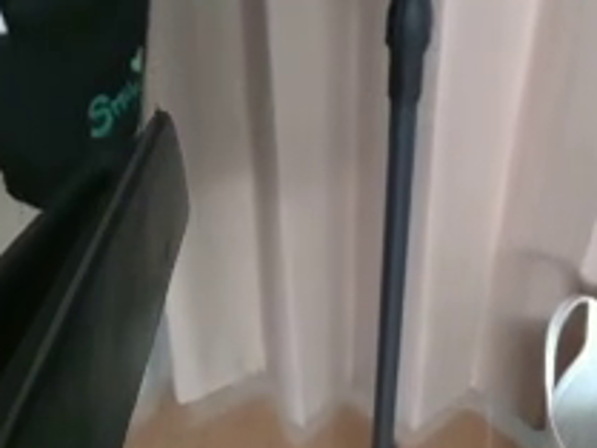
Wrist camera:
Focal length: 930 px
1. How far does the spot at (461, 181) lie from the point of view of this shot, in centimetres? A rough figure will do.
Depth: 107 cm.
2. How far does the spot at (172, 432) lie from the point of view of this shot, in centimetres? A rough figure will do.
Depth: 139 cm.
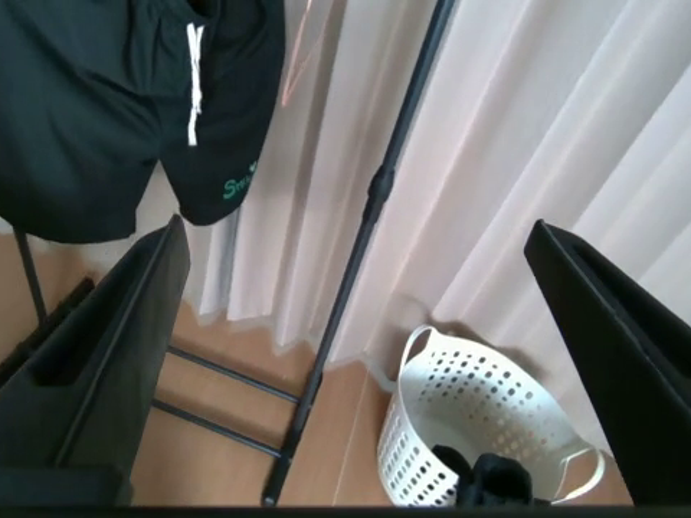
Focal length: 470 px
3. How far does the spot at (84, 261) lie from the point of view of this shot, in centimetres? A rough figure will do.
Depth: 145 cm.
4. How far does the spot at (327, 282) lie from the point of view of this shot, in centimetres? A rough figure will do.
Depth: 128 cm.
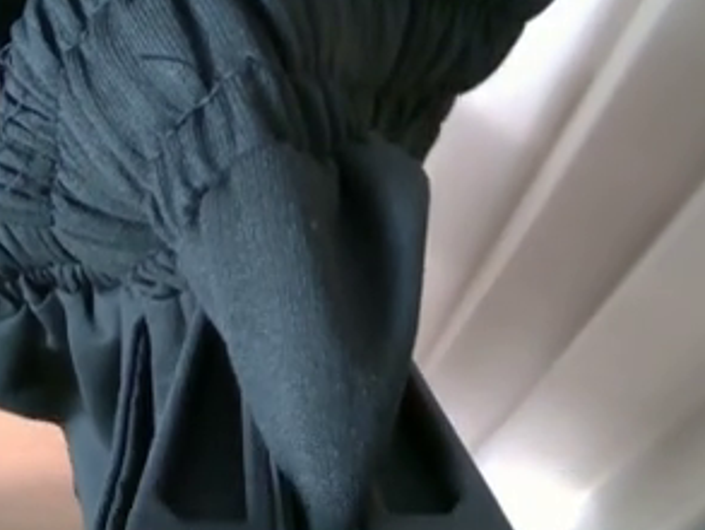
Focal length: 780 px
5. How far does the spot at (677, 191) lie from the point of view of this shot, in centimetres? A rough figure will do.
Depth: 91 cm.
6. How far does the spot at (590, 446) lie from the point of view of this shot, in centimetres? A rough figure will do.
Depth: 105 cm.
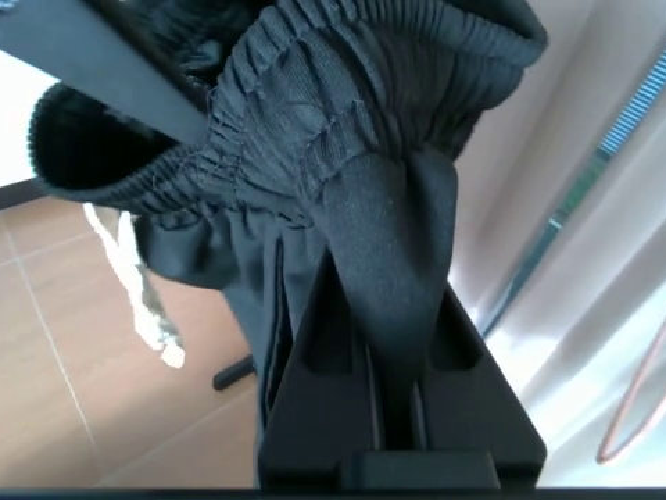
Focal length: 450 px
7. How far does the spot at (199, 322) lie from the point of view of this shot, in centimetres? A rough figure will do.
Depth: 140 cm.
8. How far does the spot at (652, 265) lie from the point of view of this shot, in centimetres? A rough figure will do.
Depth: 62 cm.
